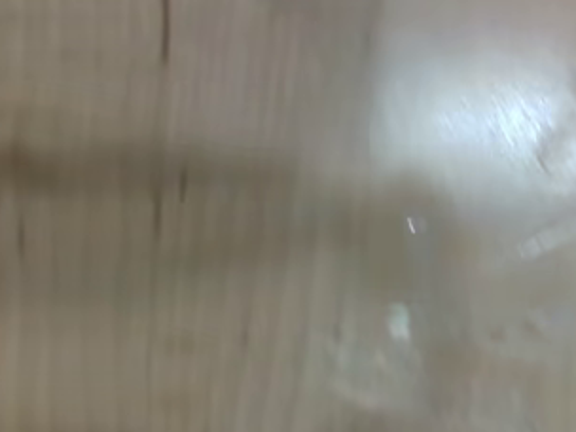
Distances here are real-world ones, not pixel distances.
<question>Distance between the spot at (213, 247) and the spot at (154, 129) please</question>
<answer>Approx. 2.8 centimeters.</answer>
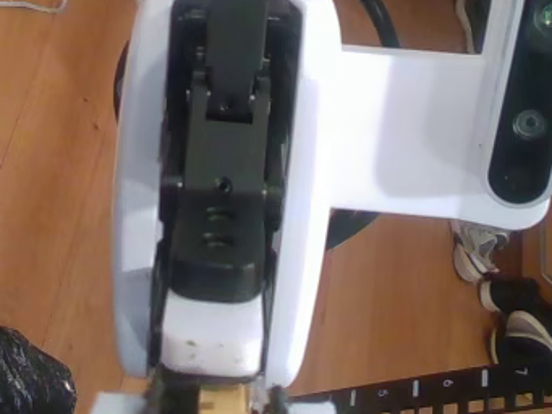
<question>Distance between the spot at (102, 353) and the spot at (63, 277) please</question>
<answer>Approx. 17.4 centimeters.</answer>
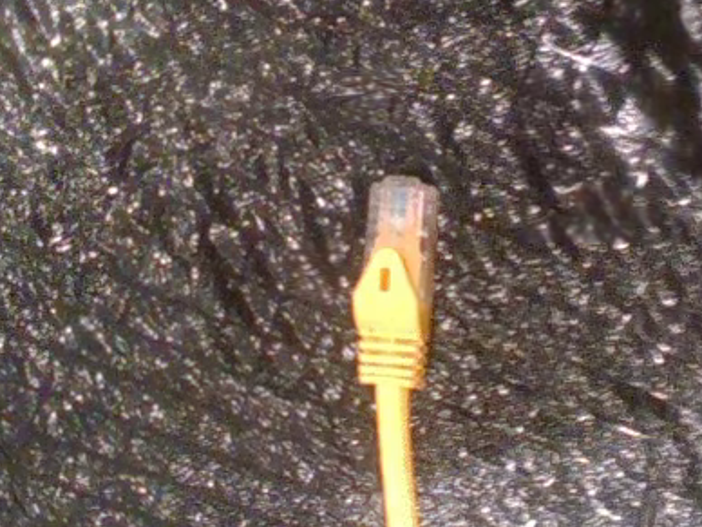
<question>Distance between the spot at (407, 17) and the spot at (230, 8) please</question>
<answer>Approx. 3.2 centimeters.</answer>
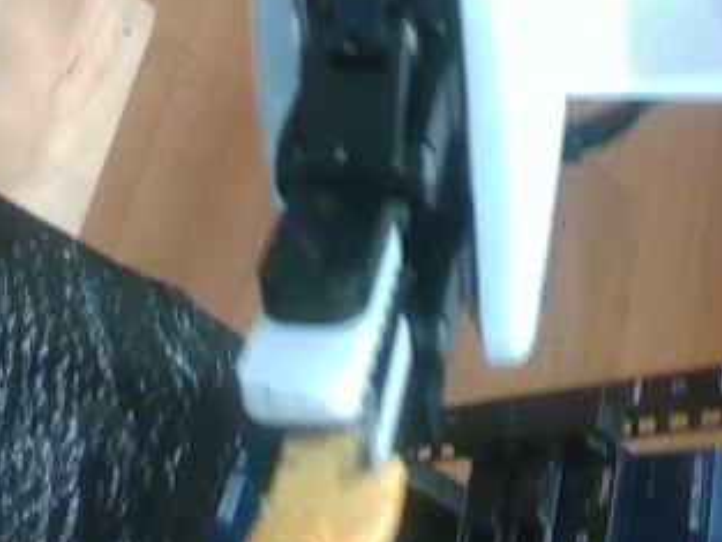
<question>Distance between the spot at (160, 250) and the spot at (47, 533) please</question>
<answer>Approx. 126.4 centimeters.</answer>
